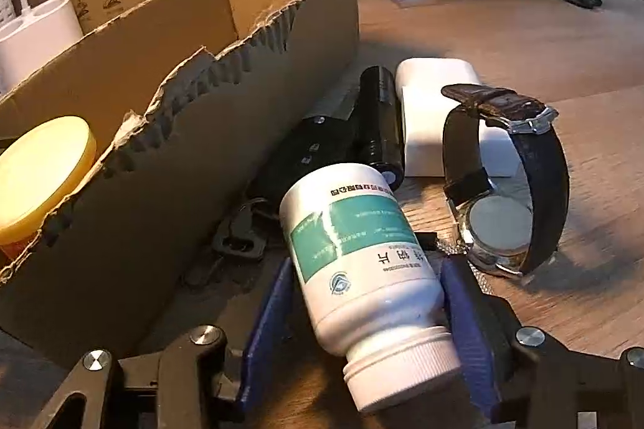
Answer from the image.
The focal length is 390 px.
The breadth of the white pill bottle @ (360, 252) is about 3.8 centimeters.
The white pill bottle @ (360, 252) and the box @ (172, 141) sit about 7.1 centimeters from each other.
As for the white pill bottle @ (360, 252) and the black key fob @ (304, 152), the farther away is the black key fob.
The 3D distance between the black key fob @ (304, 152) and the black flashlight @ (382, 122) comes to 4.3 centimeters.
